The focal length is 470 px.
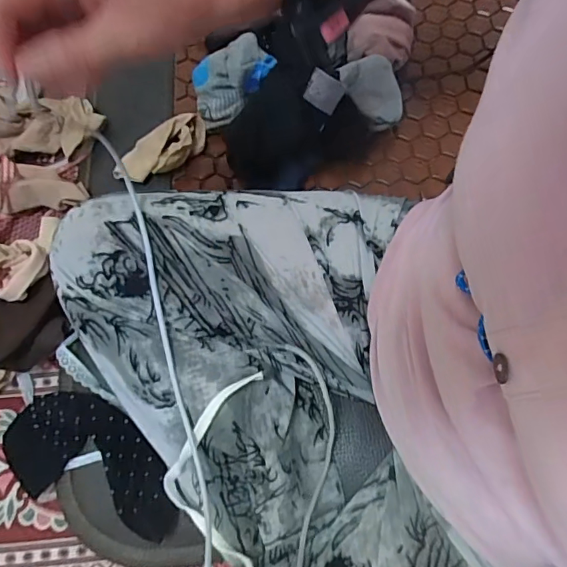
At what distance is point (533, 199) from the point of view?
0.17 m

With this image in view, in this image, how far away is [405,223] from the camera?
391mm

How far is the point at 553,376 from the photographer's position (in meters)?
0.16

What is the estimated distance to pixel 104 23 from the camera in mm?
254

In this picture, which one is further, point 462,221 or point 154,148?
point 154,148

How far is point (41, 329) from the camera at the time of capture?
48.1cm

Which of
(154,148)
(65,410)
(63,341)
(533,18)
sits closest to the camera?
(533,18)

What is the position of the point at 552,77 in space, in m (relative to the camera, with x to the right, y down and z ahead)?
(0.105, -0.080, 0.168)

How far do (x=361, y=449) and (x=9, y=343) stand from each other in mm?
347

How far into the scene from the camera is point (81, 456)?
46.6cm

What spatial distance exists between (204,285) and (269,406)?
120 millimetres

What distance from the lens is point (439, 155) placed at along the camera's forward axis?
1.759 feet

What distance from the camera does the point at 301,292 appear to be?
394 mm

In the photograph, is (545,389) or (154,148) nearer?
(545,389)

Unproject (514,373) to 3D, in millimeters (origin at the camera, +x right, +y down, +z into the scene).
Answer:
(92, 35, 181)

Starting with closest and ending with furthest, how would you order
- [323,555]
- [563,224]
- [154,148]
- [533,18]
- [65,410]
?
[563,224], [533,18], [323,555], [65,410], [154,148]

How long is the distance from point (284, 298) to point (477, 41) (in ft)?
1.46

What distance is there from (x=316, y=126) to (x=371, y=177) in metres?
0.09

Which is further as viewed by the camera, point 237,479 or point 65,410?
point 65,410

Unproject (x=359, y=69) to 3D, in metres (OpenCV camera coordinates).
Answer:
(0.087, -0.245, 0.511)

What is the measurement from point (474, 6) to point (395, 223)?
389mm

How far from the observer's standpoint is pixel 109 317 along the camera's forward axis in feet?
1.28

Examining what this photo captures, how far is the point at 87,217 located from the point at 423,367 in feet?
0.95
